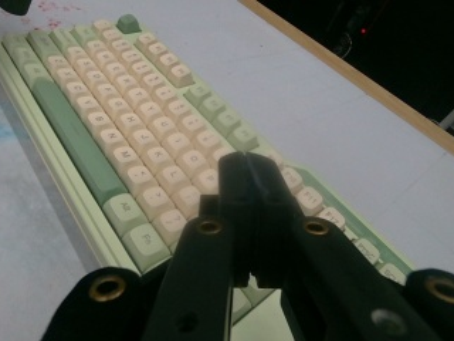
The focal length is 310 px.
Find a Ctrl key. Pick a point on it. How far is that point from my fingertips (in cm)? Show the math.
Where the fingertips would meet: pixel (243, 188), depth ≈ 11.2 cm
Ctrl key: pixel (148, 250), depth ≈ 15.9 cm
Ahead = object depth − fingertip depth = 15.9 − 11.2 = 4.7 cm
Right of the fingertips ≈ -4.6 cm
Down from the fingertips ≈ 3.5 cm
Distance = √(ahead² + right² + down²) = √(4.7² + (-4.6)² + 3.5²) = 7.4 cm
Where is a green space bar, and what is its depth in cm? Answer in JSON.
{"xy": [104, 182], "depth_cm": 18.1}
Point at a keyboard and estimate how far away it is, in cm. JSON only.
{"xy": [132, 127], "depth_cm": 21.6}
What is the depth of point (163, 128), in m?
0.221
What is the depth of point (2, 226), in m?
0.177
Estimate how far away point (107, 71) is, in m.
0.254
